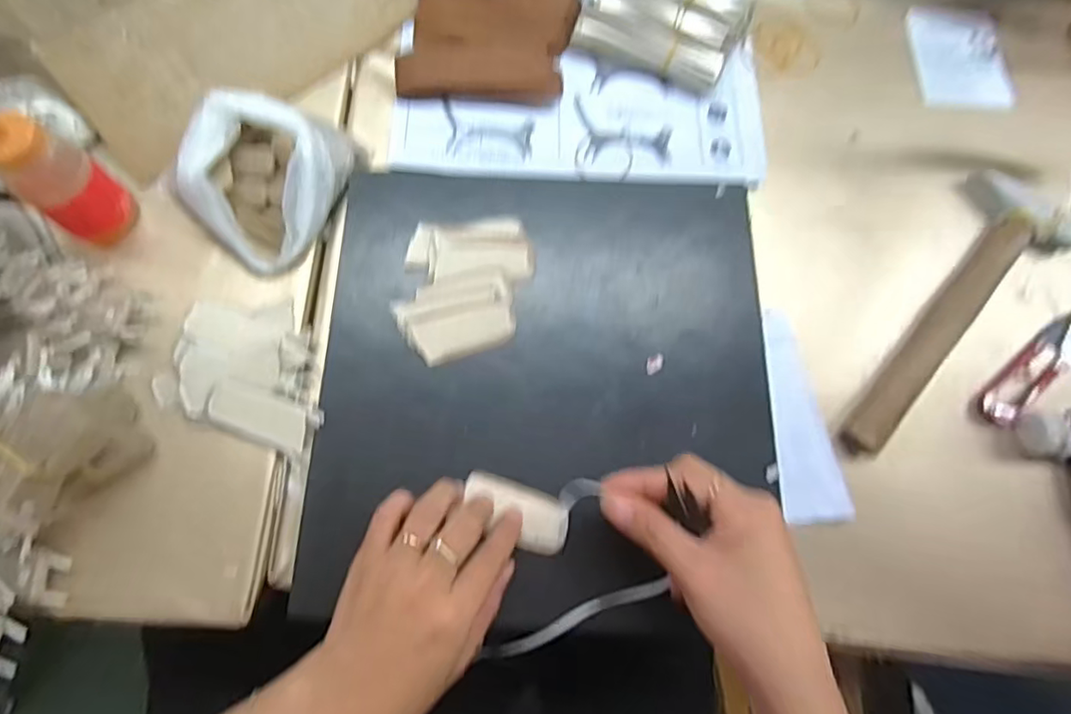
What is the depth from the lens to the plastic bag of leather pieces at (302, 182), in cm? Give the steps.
Edge pixels: (182, 138), (328, 219)
True span across the view ≈ 12.3 cm
Apparent span = √((328 - 182)² + (219 - 138)²) = 167 px
Focal length ≈ 600 px
Depth = focal length · true span / apparent span = 600 · 12.3 / 167 = 44.2 cm
